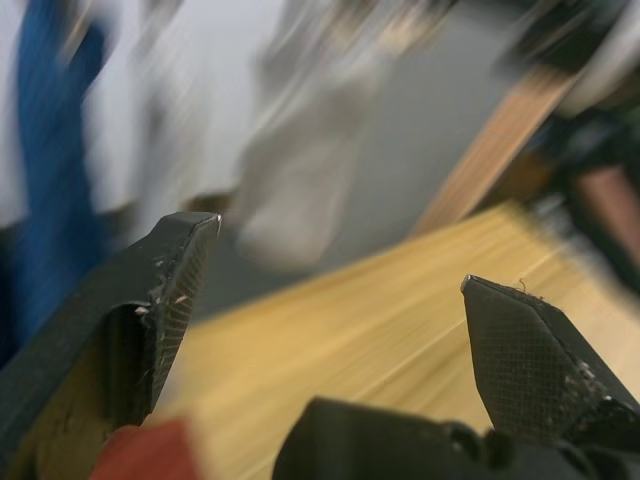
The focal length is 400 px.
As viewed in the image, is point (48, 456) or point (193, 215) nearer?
point (48, 456)

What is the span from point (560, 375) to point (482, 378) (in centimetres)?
2.6

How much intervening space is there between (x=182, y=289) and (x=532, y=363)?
67mm

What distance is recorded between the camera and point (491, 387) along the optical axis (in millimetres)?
87

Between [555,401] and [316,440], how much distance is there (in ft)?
0.149

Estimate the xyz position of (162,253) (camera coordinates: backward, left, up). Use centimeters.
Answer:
(-7.1, 2.9, -0.3)

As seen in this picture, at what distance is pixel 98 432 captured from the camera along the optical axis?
0.063 metres

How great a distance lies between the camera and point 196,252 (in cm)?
7.9

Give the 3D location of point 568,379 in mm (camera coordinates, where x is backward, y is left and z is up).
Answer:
(-66, -42, -24)

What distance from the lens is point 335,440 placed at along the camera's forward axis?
0.163 feet

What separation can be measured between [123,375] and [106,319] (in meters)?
0.013

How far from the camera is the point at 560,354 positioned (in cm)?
6.8

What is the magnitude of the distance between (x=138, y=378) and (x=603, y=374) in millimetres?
77

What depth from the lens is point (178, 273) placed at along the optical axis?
2.72 inches

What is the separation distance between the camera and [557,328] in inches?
2.85

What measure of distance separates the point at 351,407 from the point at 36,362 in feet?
0.151

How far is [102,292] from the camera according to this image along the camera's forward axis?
62 millimetres

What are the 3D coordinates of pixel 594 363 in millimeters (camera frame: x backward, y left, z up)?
(-66, -46, -21)

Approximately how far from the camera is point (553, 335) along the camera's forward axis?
0.071 m

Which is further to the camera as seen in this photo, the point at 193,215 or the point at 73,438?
the point at 193,215
